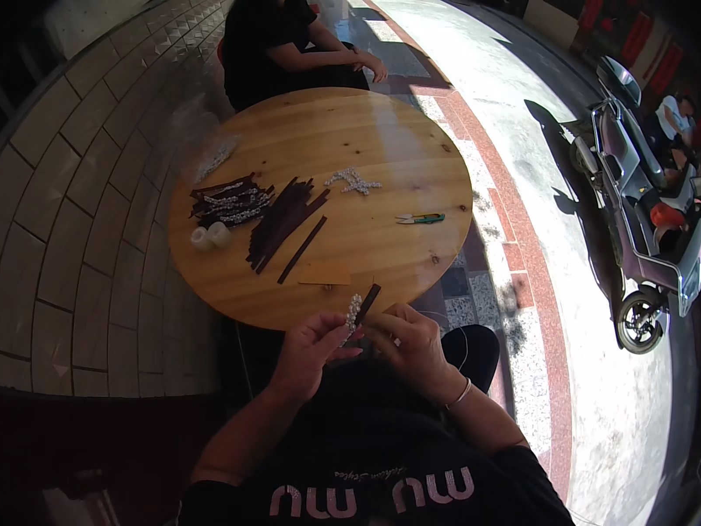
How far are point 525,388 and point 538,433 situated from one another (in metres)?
0.254

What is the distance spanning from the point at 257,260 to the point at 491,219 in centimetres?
110.8

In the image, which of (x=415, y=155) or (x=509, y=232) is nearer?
(x=415, y=155)

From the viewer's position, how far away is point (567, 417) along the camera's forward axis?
792 mm

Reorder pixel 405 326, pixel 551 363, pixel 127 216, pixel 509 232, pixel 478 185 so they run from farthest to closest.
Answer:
1. pixel 478 185
2. pixel 509 232
3. pixel 551 363
4. pixel 127 216
5. pixel 405 326

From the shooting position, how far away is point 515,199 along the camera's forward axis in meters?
1.233

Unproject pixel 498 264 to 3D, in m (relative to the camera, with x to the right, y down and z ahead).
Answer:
(0.651, -0.006, 1.060)

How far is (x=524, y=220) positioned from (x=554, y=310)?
0.482 metres

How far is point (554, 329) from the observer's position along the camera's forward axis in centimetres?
95.4

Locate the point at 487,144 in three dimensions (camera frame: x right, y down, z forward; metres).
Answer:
(0.858, -0.771, 1.425)

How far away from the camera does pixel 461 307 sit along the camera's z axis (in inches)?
38.84

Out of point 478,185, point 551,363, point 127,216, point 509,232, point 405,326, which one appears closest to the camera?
point 405,326

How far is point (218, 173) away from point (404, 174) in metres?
0.455

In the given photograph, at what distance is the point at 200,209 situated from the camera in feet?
1.778

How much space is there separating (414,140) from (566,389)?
1.251m

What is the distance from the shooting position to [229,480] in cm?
20.5

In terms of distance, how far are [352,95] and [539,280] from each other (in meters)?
1.112

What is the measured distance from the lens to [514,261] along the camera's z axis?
107.2 centimetres

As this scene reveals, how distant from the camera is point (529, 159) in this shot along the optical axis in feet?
5.035

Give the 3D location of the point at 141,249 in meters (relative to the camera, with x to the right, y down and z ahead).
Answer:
(-0.544, -0.052, 0.545)

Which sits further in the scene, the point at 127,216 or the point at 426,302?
the point at 426,302

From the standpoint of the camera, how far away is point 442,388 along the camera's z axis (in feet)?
0.896

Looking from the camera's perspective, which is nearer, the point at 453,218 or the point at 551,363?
the point at 453,218
